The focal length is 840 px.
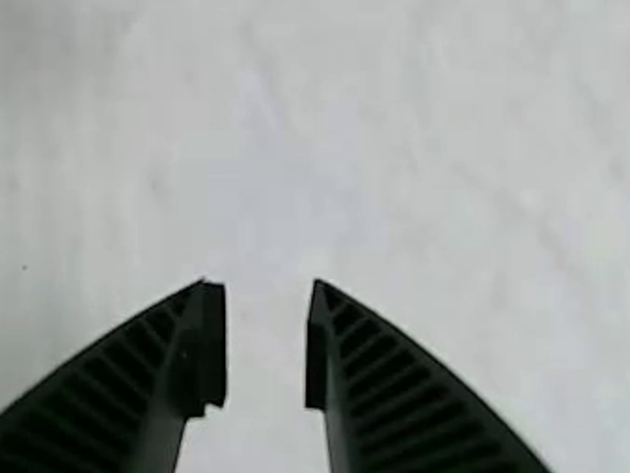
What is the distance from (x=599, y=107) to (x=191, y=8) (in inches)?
3.54

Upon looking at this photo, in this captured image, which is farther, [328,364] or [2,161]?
[2,161]

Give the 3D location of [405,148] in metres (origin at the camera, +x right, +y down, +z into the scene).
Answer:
(0.020, -0.020, 0.186)

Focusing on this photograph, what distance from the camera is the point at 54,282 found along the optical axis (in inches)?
7.70

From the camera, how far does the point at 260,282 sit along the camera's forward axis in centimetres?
19.6

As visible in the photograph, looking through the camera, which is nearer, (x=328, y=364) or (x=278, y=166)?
(x=328, y=364)

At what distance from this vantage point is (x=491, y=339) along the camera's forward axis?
20.2 centimetres

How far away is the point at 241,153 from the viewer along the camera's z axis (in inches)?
7.31

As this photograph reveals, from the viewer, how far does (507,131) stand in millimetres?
185

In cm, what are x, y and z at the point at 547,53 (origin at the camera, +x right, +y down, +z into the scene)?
(4.9, -3.9, 18.0)

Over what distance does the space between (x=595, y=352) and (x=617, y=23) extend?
0.076 metres

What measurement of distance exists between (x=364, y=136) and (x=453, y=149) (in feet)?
0.065

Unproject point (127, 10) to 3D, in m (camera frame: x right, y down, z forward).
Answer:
(-0.040, -0.048, 0.175)

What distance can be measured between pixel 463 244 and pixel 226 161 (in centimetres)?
5.7

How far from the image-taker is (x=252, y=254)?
19.4 centimetres

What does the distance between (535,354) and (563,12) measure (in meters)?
0.079

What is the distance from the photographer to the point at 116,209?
0.190 meters

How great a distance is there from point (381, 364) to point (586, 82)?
97mm

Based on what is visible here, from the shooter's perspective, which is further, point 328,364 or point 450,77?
point 450,77

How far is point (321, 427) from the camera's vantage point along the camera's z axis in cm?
20.9

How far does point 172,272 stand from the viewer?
195 millimetres
